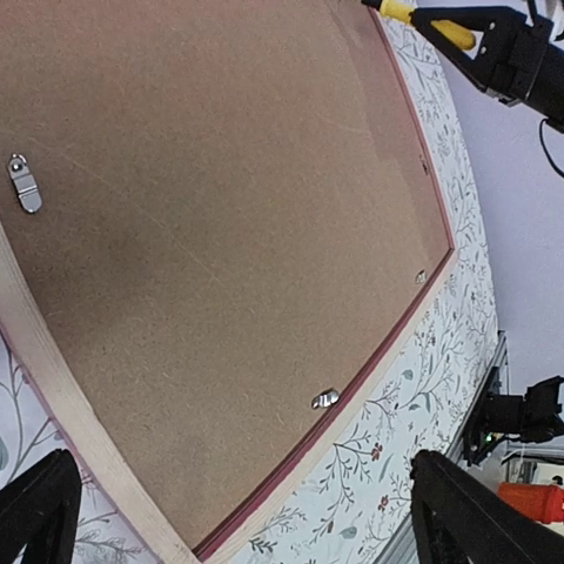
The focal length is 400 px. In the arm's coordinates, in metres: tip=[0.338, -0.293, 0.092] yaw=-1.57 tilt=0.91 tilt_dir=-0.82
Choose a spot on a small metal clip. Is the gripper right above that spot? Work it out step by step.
Small metal clip: at (20, 175)
Where the gripper would land: (115, 421)
Offset right in the image ~ -0.044 m
Offset up in the image ~ 0.093 m
Image right, in the arm's axes = (cos(yaw), sin(yaw)) = (cos(-1.57), sin(-1.57)) = (0.001, -1.000)
Image up, in the arm's axes = (-sin(yaw), cos(yaw)) = (1.000, 0.001)
Move = offset right * image right + offset up * image up = -0.044 * (0.001, -1.000) + 0.093 * (1.000, 0.001) = (0.093, 0.044) m
Goal = tip + move = (0.338, -0.293) + (0.093, 0.044) = (0.431, -0.249) m
Distance to move = sqrt(0.093**2 + 0.044**2) = 0.103 m
Lined up (within 0.02 m)? 0.103 >= 0.02, so no
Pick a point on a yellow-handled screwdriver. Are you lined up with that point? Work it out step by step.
Yellow-handled screwdriver: at (462, 38)
Where the gripper would land: (115, 421)
Offset right in the image ~ 0.202 m
Offset up in the image ~ 0.251 m
Image right, in the arm's axes = (cos(yaw), sin(yaw)) = (cos(-1.57), sin(-1.57)) = (0.001, -1.000)
Image up, in the arm's axes = (-sin(yaw), cos(yaw)) = (1.000, 0.001)
Move = offset right * image right + offset up * image up = 0.202 * (0.001, -1.000) + 0.251 * (1.000, 0.001) = (0.251, -0.202) m
Goal = tip + move = (0.338, -0.293) + (0.251, -0.202) = (0.589, -0.495) m
Distance to move = sqrt(0.251**2 + (-0.202)**2) = 0.322 m
Lined up (within 0.02 m)? 0.322 >= 0.02, so no
